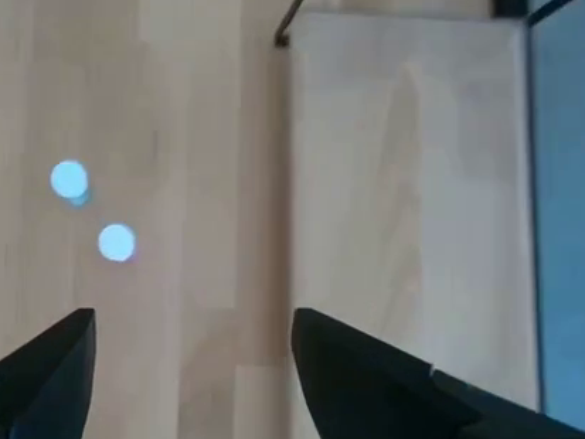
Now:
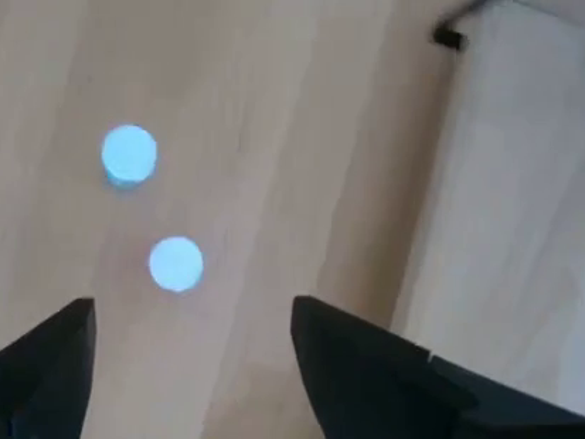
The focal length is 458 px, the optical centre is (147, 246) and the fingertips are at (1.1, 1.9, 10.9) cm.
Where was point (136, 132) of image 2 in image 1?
[68, 163]
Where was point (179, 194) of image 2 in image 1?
[117, 198]
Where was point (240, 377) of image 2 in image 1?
[197, 319]
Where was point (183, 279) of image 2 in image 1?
[124, 251]
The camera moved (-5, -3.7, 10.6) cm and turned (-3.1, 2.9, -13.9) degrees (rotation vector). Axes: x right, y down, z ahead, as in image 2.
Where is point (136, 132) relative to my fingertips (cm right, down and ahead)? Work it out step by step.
Same point in image 1: (68, 163)
Lens distortion: small
With the camera's turn undone = (68, 163) rotated by (3.1, -2.9, 13.9) degrees = (69, 117)
Shift in x = 69 - 136 = -67 px
Pixels from centre = 69 - 147 = -78 px
Depth = (focal length * move right - pixels from centre * move ahead) / shift = (458 * (-5) - (-78) * 10.6) / (-67) = (-2290 - (-826.8)) / (-67) = -1463.2 / (-67) = 21.8 cm
Right of the camera = (x - centre x) * depth / focal length = (136 - 147) * 21.8 / 458 = -0.5 cm
Down from the camera = (y - centre y) * depth / focal length = (132 - 246) * 21.8 / 458 = -5.4 cm
From the fingertips = (right, down, depth) - fingertips = (-0.5, -5.4, 21.8) - (1.1, 1.9, 10.9) = (-1.6, -7.3, 10.9) cm
Would the fingertips close on that exact spot? no
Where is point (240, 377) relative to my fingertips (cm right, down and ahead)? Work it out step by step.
Same point in image 1: (197, 319)
Lens distortion: small
With the camera's turn undone = (197, 319) rotated by (3.1, -2.9, 13.9) degrees = (158, 301)
Shift in x = 158 - 240 = -82 px
Pixels from centre = 158 - 147 = 11 px
Depth = (focal length * move right - pixels from centre * move ahead) / shift = (458 * (-5) - 11 * 10.6) / (-82) = (-2290 - 116.6) / (-82) = -2406.6 / (-82) = 29.3 cm
Right of the camera = (x - centre x) * depth / focal length = (240 - 147) * 29.3 / 458 = 5.9 cm
Down from the camera = (y - centre y) * depth / focal length = (377 - 246) * 29.3 / 458 = 8.4 cm
From the fingertips = (right, down, depth) - fingertips = (5.9, 8.4, 29.3) - (1.1, 1.9, 10.9) = (4.8, 6.5, 18.4) cm
Would the fingertips close on that exact spot? no
